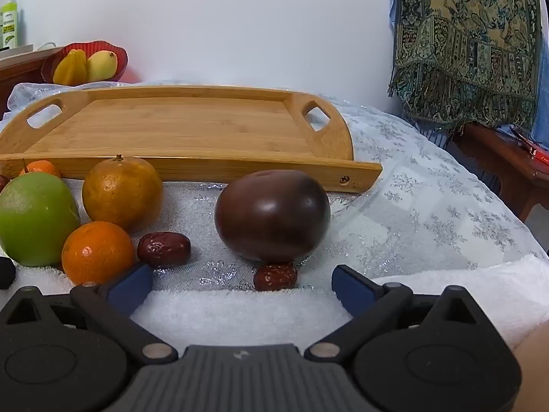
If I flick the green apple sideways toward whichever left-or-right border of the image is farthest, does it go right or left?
right
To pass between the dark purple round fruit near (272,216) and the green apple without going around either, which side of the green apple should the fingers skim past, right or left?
right
